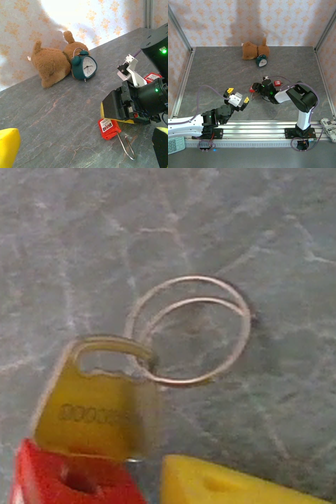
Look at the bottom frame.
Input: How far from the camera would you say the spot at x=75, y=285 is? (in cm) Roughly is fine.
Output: 13
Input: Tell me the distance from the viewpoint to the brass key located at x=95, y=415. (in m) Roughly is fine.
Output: 0.11
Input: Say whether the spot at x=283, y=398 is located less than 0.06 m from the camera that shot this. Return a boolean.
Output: false
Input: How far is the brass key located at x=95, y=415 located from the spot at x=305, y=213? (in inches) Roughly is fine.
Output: 2
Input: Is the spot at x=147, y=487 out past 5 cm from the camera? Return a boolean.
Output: true
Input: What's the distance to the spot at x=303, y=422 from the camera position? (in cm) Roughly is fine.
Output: 9
